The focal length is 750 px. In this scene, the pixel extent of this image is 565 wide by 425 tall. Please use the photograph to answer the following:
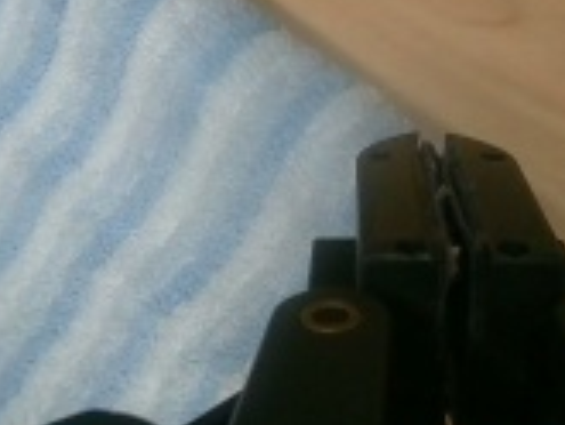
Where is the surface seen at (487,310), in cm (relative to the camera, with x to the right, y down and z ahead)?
(2.2, 1.0, 7.7)

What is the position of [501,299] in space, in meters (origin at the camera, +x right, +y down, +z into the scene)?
(0.023, 0.009, 0.077)

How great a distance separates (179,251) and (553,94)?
8.6 cm

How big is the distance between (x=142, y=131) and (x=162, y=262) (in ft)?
0.084

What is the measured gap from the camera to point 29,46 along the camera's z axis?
15.6cm

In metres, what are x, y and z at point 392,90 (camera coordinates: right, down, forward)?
(0.024, -0.027, 0.162)

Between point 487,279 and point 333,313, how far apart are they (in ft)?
0.056

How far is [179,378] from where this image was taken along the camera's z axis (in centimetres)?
12.4

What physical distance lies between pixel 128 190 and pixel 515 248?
0.082m

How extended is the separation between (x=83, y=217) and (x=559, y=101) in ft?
0.331

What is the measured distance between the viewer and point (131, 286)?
5.26 inches

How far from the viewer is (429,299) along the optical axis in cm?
7.8

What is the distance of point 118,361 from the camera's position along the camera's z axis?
129 millimetres

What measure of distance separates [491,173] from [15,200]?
0.097 m

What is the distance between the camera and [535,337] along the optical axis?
7.7 cm

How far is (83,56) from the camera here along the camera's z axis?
14.9 centimetres

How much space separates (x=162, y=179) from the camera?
138 millimetres

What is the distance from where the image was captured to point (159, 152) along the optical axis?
139 millimetres
